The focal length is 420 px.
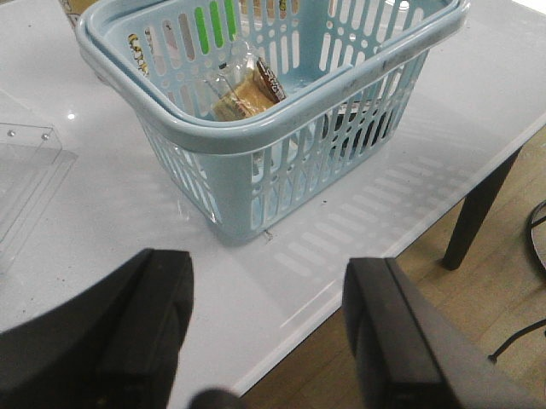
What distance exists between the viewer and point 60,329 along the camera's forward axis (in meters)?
0.075

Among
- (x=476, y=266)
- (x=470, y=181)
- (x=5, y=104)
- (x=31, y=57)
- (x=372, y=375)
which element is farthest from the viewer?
(x=476, y=266)

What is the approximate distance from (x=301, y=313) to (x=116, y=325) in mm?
319

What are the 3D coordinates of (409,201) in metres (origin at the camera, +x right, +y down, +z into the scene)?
(0.150, 0.018, 0.464)

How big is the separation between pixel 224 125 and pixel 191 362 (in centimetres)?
21.0

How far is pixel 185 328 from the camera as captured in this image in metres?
0.106

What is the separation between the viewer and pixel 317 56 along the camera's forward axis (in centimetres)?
56.4

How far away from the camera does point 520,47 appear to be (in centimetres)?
65.0

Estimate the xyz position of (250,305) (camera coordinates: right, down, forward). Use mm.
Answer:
(-22, 111, 389)

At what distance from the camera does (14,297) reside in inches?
15.59

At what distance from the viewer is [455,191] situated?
47.4cm

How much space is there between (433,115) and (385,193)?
0.157m

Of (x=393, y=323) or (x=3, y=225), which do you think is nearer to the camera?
(x=393, y=323)

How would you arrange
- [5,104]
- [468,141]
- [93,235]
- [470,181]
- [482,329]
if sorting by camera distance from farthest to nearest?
[482,329]
[5,104]
[468,141]
[470,181]
[93,235]

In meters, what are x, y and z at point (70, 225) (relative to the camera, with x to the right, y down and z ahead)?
(-0.216, 0.042, 0.447)

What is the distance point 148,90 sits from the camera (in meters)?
0.298

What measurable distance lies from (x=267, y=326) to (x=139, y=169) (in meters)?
0.243

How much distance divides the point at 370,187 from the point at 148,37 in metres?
0.284

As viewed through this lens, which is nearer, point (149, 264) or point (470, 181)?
point (149, 264)

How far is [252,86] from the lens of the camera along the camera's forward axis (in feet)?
1.555

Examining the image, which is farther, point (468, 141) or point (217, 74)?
point (468, 141)

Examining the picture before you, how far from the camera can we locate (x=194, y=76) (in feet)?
1.563

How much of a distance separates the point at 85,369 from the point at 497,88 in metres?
0.641
